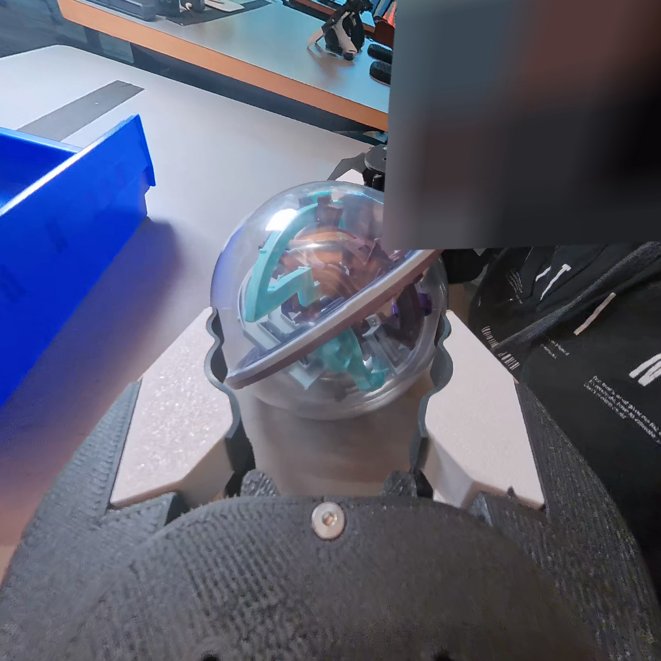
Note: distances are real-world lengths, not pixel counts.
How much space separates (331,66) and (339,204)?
870 mm

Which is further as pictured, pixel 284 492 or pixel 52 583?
pixel 284 492

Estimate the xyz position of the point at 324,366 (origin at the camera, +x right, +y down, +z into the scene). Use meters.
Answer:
(-0.003, 0.018, 0.137)

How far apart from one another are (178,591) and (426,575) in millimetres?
38

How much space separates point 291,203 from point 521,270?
27.4 cm

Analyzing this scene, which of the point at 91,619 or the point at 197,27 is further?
the point at 197,27

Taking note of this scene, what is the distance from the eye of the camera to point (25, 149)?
0.27m

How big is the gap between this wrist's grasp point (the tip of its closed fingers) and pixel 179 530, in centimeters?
11.8

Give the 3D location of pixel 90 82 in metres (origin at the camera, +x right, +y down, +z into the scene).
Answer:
(-0.408, -0.421, 0.471)

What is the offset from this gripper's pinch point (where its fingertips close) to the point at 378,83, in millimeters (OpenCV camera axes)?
(135, -686, 633)

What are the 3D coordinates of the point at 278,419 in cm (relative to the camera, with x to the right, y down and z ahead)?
(-4.1, 7.1, 22.2)

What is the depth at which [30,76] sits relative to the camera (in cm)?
43.5

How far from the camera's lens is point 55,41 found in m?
2.20

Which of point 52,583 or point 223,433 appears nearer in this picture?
point 52,583

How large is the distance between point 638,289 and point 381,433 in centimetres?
22.4

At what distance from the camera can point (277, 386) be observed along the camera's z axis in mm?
144

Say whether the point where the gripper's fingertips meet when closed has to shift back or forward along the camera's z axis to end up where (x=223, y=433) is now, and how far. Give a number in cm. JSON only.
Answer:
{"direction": "back", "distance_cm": 8.3}

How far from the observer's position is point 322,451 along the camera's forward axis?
0.709 ft

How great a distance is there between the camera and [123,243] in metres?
0.28

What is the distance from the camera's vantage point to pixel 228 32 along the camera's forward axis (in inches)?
26.26

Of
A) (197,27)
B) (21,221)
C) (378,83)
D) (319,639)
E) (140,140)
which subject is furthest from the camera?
(378,83)

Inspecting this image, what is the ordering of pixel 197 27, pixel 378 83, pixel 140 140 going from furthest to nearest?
pixel 378 83, pixel 197 27, pixel 140 140

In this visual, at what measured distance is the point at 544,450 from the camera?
0.218ft

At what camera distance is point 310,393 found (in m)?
0.14

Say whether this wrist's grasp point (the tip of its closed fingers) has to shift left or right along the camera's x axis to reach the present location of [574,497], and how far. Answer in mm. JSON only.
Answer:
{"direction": "right", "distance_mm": 51}

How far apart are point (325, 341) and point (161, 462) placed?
0.07m

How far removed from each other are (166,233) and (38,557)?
12.96 inches
